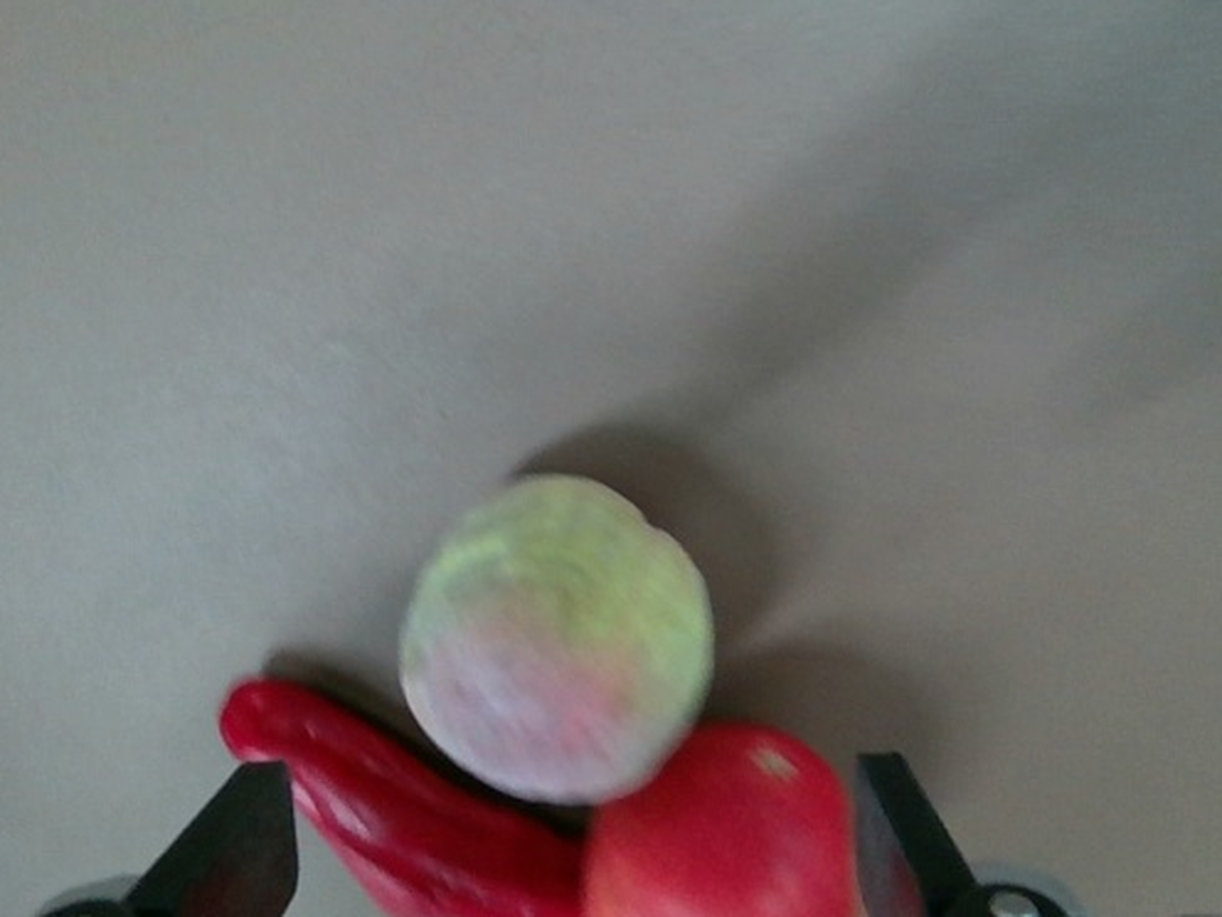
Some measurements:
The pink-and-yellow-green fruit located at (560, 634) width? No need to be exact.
7 cm
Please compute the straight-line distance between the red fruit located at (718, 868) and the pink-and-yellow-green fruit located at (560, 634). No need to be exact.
7 cm
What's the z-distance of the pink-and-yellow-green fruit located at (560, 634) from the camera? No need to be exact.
21 cm
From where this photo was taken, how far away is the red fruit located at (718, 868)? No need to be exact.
22 cm
